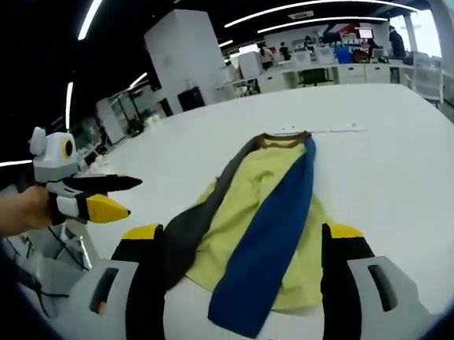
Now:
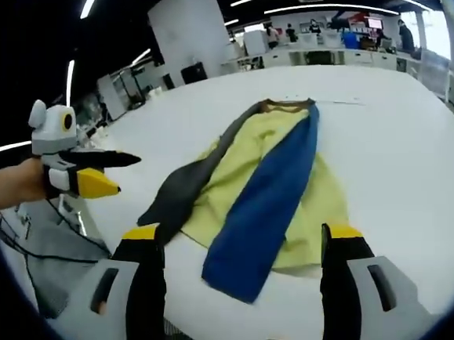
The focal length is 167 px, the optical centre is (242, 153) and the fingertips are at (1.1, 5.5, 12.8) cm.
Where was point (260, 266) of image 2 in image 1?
[260, 306]
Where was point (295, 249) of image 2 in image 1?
[291, 293]
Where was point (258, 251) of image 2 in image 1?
[258, 295]
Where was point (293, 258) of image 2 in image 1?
[290, 301]
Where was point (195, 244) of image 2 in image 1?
[200, 287]
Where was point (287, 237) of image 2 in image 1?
[283, 284]
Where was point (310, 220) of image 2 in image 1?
[305, 268]
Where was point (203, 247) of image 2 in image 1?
[207, 290]
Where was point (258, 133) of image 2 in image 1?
[255, 174]
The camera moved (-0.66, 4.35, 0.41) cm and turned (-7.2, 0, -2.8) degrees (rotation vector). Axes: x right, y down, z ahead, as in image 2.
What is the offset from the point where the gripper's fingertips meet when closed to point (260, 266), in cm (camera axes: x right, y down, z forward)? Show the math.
Match in image 1: (260, 306)
Lens distortion: too large to triangulate
Depth by eye ≈ 15.0 cm
Right of the camera ≈ 1.9 cm
Down from the camera ≈ 12.3 cm
From the fingertips = (right, down, depth) - fingertips = (1.9, 12.3, 15.0) - (1.1, 5.5, 12.8) = (0.8, 6.8, 2.2) cm
Is that point where the fingertips would close? no
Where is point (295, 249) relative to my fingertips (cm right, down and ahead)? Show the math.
Match in image 1: (291, 293)
Lens distortion: too large to triangulate
Depth by eye ≈ 15.0 cm
Right of the camera ≈ 5.6 cm
Down from the camera ≈ 10.2 cm
From the fingertips = (right, down, depth) - fingertips = (5.6, 10.2, 15.0) - (1.1, 5.5, 12.8) = (4.5, 4.7, 2.2) cm
Is that point where the fingertips would close? no
